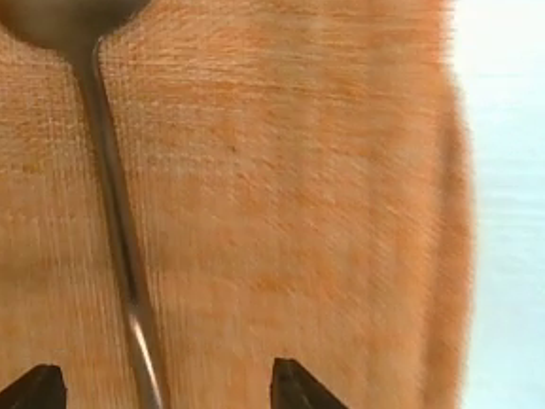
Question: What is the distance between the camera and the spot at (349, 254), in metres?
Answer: Approximately 0.183 metres.

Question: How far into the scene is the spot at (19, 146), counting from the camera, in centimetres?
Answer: The spot at (19, 146) sits about 17.7 centimetres away.

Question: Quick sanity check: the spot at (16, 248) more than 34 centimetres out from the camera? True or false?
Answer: False.

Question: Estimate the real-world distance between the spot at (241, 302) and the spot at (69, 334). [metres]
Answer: My estimate is 0.045 metres.

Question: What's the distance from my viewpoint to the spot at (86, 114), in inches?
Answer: 7.0 inches or so.

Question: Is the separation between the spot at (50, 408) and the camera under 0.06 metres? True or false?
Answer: False.

